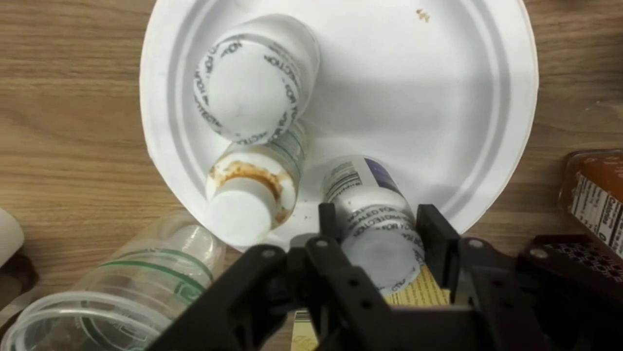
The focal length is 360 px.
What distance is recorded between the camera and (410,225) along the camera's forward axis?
0.152 metres

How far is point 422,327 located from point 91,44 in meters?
0.231

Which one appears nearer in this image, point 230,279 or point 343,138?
point 230,279

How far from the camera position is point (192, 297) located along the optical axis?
190 millimetres

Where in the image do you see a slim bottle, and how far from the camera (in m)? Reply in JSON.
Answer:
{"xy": [253, 200], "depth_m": 0.140}

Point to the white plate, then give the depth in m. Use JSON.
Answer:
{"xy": [413, 112], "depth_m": 0.214}

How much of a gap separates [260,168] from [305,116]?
0.077 metres

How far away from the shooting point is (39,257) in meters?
0.291

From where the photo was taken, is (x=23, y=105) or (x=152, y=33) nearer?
(x=152, y=33)

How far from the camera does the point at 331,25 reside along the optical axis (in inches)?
7.69

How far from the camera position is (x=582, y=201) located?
0.680ft

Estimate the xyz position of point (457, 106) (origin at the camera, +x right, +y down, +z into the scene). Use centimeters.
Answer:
(8.5, -4.1, 20.9)

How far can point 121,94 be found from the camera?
0.736 ft

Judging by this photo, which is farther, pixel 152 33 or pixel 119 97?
pixel 119 97

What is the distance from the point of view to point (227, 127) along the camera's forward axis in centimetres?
13.7

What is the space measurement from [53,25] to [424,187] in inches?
9.62

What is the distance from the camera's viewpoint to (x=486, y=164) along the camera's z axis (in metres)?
0.210

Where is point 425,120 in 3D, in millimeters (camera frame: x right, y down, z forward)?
(68, -34, 216)

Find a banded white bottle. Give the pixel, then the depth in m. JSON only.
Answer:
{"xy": [258, 80], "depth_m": 0.128}

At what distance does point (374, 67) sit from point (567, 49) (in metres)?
0.104
